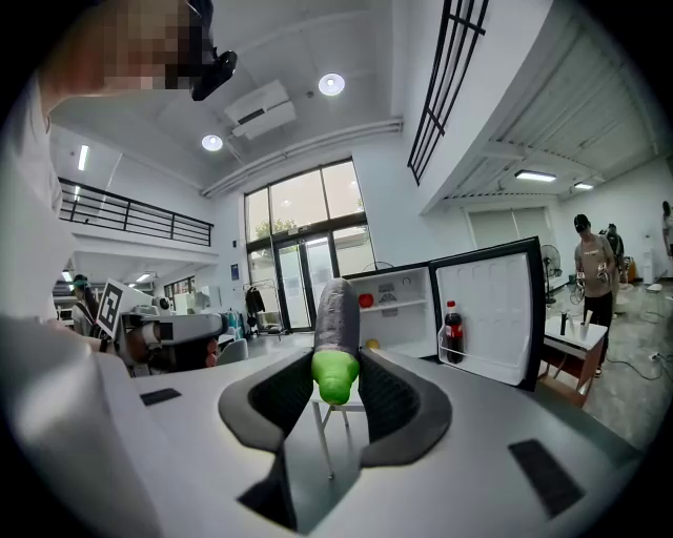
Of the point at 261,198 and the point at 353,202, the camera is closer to the point at 353,202.
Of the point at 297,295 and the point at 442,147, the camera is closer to the point at 442,147.
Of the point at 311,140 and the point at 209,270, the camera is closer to the point at 311,140.
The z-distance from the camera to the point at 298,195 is 13 ft.
